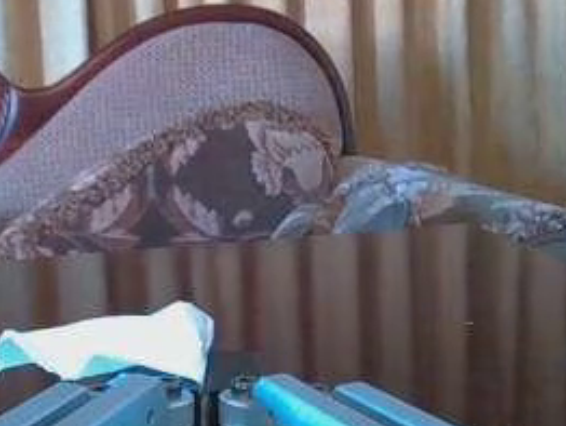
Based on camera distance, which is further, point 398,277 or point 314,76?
point 314,76

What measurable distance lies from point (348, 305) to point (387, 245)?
0.162 meters

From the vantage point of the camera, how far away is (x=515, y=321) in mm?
537

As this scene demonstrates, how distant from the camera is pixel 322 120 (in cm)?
192.0

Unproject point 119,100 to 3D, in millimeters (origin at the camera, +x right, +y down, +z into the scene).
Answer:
(-355, -246, 1810)

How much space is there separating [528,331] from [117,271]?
29.7 centimetres

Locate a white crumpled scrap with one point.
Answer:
[102, 344]

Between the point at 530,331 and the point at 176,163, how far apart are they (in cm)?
117.2

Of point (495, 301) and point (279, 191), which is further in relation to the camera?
point (279, 191)

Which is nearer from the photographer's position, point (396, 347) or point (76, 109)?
point (396, 347)

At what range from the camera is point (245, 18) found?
6.200 ft

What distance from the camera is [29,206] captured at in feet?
5.747

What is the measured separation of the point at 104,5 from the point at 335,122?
81.4cm

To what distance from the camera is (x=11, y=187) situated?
1.775 metres

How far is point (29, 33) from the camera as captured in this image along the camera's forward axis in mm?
2271

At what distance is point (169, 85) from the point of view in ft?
5.959

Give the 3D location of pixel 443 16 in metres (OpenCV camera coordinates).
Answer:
(0.473, -0.591, 2.598)

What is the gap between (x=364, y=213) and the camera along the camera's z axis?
3.997 feet
